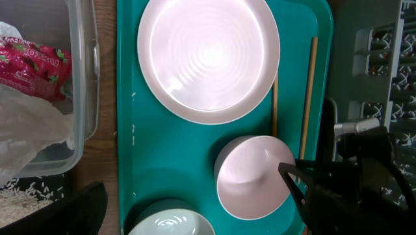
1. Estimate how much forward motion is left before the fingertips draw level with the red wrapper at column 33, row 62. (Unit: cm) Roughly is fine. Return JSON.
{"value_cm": 13}
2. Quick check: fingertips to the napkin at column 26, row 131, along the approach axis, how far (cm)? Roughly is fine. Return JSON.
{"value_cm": 6}
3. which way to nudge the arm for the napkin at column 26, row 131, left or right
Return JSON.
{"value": "left"}
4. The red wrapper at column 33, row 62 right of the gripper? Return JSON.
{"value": false}
